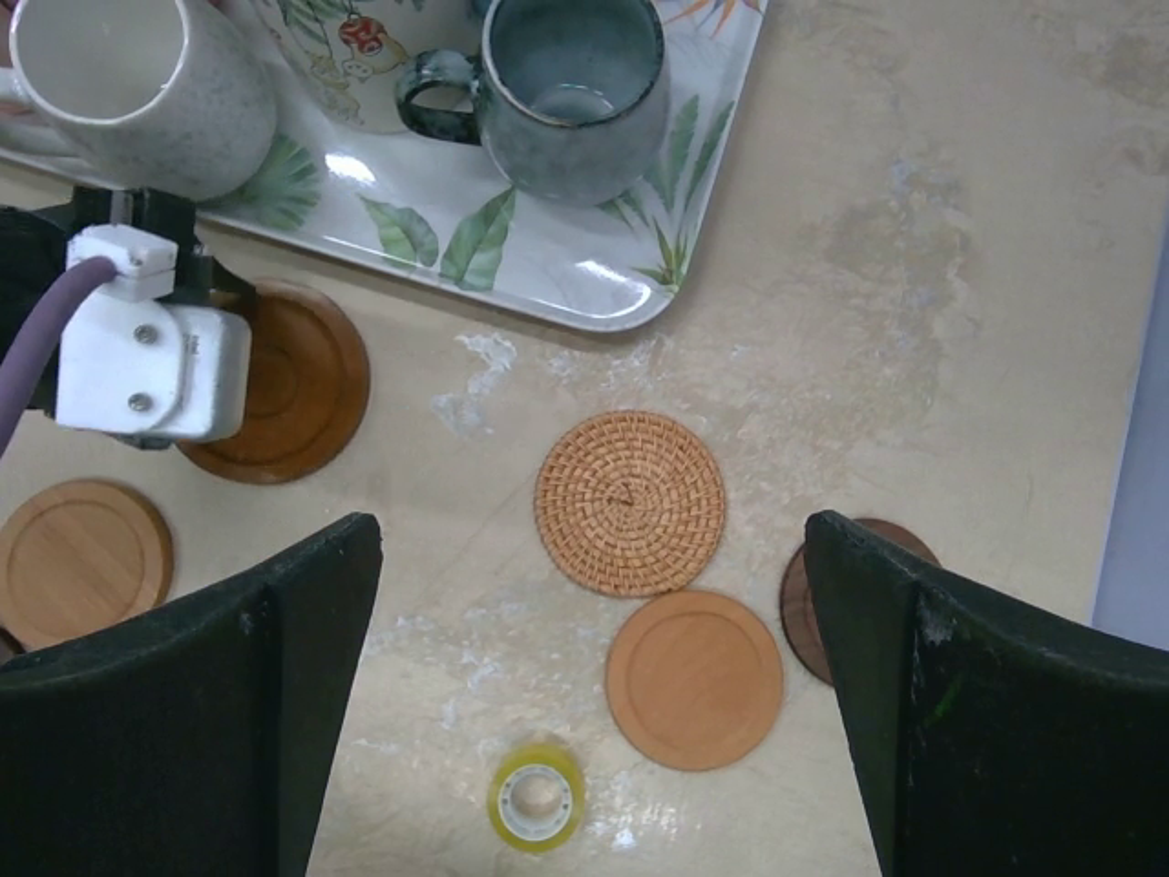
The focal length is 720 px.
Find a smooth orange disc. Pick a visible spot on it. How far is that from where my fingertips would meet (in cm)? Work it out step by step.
Where the fingertips would meet: at (591, 524), depth ≈ 15.0 cm
Smooth orange disc: at (696, 671), depth ≈ 36.6 cm
Ahead = object depth − fingertip depth = 36.6 − 15.0 = 21.6 cm
Right of the fingertips ≈ 5.2 cm
Down from the fingertips ≈ 9.8 cm
Total distance = √(ahead² + right² + down²) = √(21.6² + 5.2² + 9.8²) = 24.3 cm
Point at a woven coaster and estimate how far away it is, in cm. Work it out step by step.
Position in the image: (631, 497)
Edge pixels: (536, 504), (724, 504)
Span in the image = 724 − 536 = 188 px
Real span ≈ 9.9 cm
Distance from the camera = focal length × real span / span in the image = 720 × 9.9 / 188 = 37.9 cm
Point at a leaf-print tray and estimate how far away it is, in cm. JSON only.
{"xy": [404, 205], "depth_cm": 39.0}
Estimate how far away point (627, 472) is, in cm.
37.9
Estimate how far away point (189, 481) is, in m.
0.377
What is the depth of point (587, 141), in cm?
31.4
